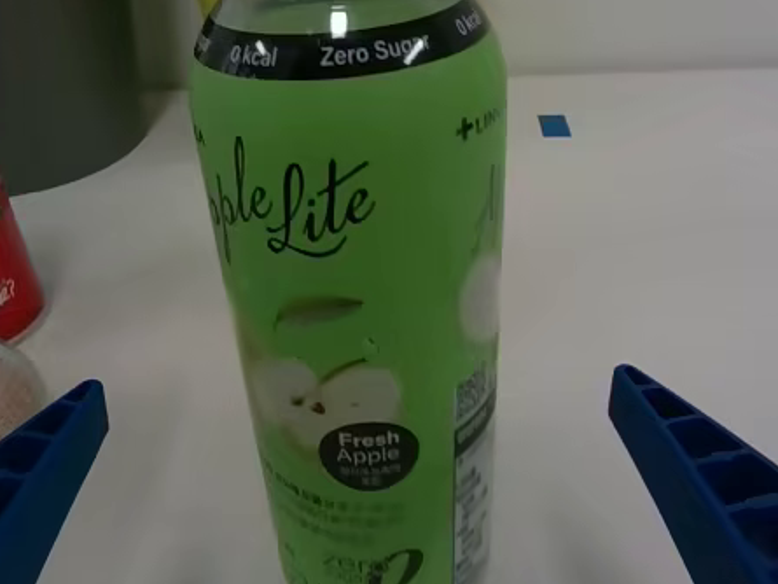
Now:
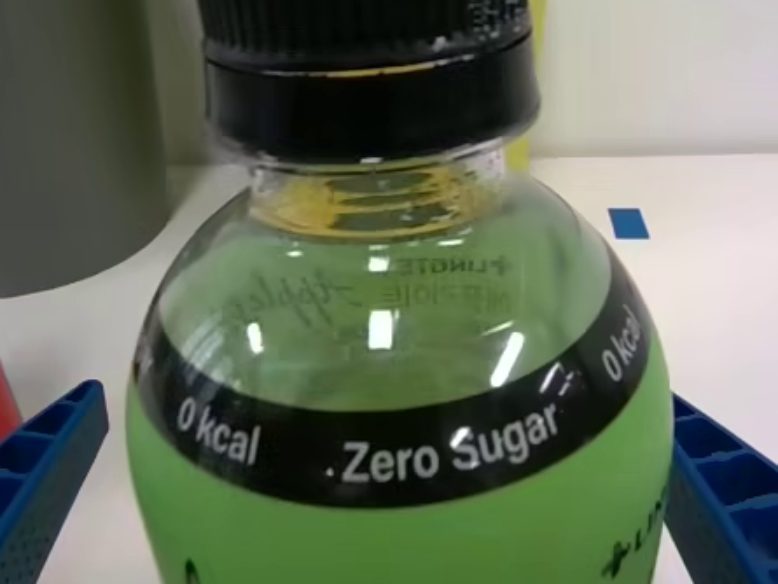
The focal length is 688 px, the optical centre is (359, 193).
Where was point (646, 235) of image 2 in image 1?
[568, 135]
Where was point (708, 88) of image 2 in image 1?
[627, 11]
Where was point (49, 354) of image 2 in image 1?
[49, 239]
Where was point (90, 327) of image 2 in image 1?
[83, 218]
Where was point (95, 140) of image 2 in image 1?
[80, 54]
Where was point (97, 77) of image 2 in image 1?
out of view
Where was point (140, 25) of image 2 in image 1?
out of view
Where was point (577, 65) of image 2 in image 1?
out of view
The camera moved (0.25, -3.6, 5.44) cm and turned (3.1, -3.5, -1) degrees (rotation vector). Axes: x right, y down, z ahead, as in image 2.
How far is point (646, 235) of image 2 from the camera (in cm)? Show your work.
Match in image 1: (568, 135)
Lens distortion: small
Corrected for the turn = (568, 135) rotated by (-3.1, 3.5, 1) degrees = (615, 176)
Shift in y = 176 - 235 = -59 px
Pixels from centre = 176 - 193 = -17 px
Depth = (focal length * move down - pixels from centre * move ahead) / shift = (688 * (-3.6) - (-17) * 5.44) / (-59) = (-2476.8 - (-92.48)) / (-59) = -2384.32 / (-59) = 40.4 cm
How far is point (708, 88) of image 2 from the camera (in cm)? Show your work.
Match in image 1: (627, 11)
Lens distortion: small
Corrected for the turn = (627, 11) rotated by (-3.1, 3.5, 1) degrees = (676, 51)
Shift in y = 51 - 88 = -37 px
Pixels from centre = 51 - 193 = -142 px
Depth = (focal length * move down - pixels from centre * move ahead) / shift = (688 * (-3.6) - (-142) * 5.44) / (-37) = (-2476.8 - (-772.48)) / (-37) = -1704.32 / (-37) = 46.1 cm
